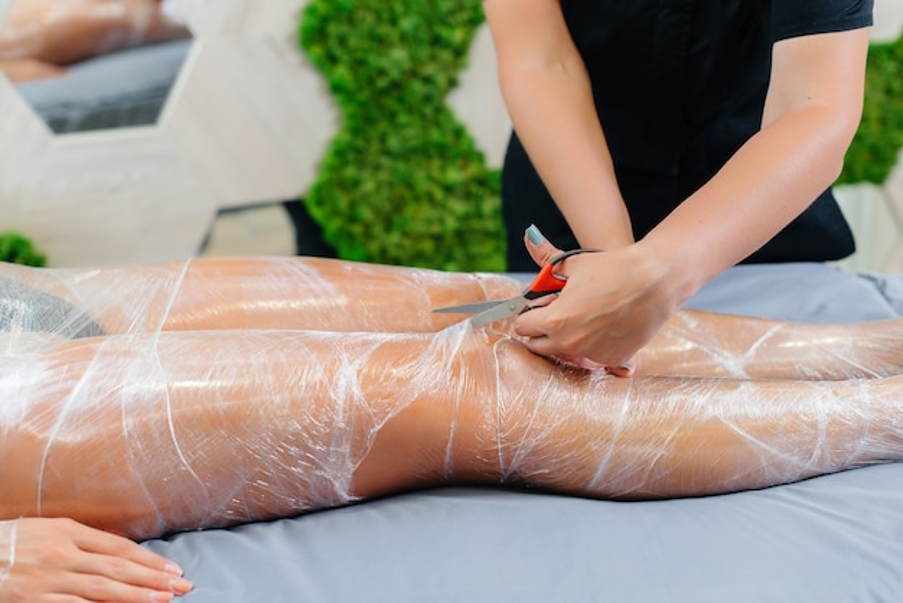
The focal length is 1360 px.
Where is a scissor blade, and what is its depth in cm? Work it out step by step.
Position in the image: (468, 307)
Endpoints: (433, 312), (507, 300)
Size in the image = √((507 - 433)² + (312 - 300)²) = 75 px
Physical size ≈ 6.9 cm
Depth = focal length × physical size / size in the image = 1360 × 6.9 / 75 = 125.1 cm
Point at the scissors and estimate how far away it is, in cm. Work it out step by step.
Position in the image: (521, 300)
Endpoints: (433, 312), (599, 250)
Size in the image = √((599 - 433)² + (312 - 250)²) = 177 px
Physical size ≈ 15.6 cm
Depth = focal length × physical size / size in the image = 1360 × 15.6 / 177 = 119.9 cm
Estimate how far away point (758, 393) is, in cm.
121.4
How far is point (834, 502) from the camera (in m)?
1.165
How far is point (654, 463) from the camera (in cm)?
117.5
